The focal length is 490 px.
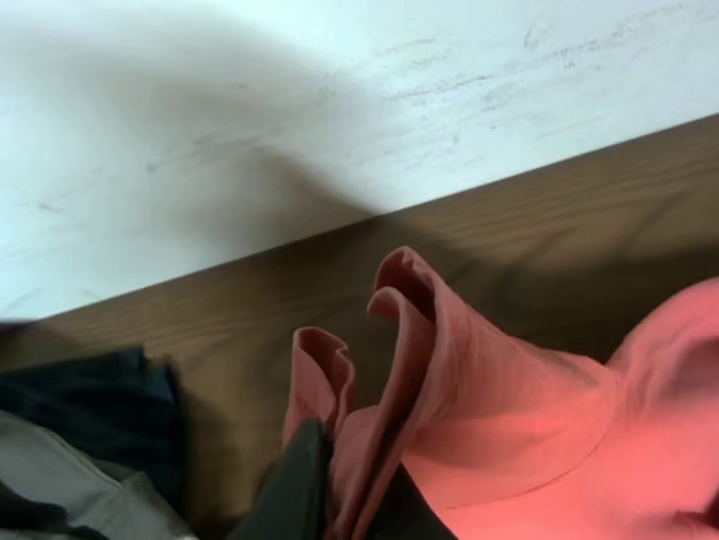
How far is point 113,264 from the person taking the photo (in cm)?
36.2

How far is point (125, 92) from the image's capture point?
9.16 inches

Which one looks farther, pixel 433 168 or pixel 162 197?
pixel 433 168

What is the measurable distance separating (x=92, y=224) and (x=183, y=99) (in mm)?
121

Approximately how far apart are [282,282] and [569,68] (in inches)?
10.54

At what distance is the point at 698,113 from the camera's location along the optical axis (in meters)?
0.47

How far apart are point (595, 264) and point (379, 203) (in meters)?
0.19

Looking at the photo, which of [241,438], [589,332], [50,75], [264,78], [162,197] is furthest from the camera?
[589,332]

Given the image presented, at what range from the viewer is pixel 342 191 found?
38.1 centimetres

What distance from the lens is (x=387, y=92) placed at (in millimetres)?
298

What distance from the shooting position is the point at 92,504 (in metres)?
0.25

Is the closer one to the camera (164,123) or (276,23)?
(276,23)

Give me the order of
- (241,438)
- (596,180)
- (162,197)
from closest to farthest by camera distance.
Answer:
(162,197) < (241,438) < (596,180)

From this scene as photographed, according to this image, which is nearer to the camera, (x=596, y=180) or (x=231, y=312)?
(x=231, y=312)

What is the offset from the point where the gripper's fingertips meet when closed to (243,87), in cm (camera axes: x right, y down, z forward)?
(-5.7, -13.1, 16.1)

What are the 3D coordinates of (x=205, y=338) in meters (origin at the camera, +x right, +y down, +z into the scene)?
(-0.125, 0.055, 0.390)

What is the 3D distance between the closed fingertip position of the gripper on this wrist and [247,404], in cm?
29.5

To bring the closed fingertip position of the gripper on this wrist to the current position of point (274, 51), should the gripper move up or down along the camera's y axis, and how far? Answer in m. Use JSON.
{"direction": "up", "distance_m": 0.144}

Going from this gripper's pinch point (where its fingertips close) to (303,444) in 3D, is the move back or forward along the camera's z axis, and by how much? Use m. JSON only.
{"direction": "back", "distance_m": 0.017}

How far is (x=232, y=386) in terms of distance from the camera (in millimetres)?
375

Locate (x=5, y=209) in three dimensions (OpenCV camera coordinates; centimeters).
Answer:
(-20.7, -3.5, 27.3)

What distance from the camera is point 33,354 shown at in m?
0.38

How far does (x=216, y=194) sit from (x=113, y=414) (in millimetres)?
169

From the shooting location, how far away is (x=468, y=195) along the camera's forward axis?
44.6 centimetres

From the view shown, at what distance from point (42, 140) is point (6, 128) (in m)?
0.02

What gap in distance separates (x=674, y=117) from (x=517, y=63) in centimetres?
24.3

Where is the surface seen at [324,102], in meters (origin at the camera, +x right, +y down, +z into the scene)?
(-0.021, -0.099, 0.288)
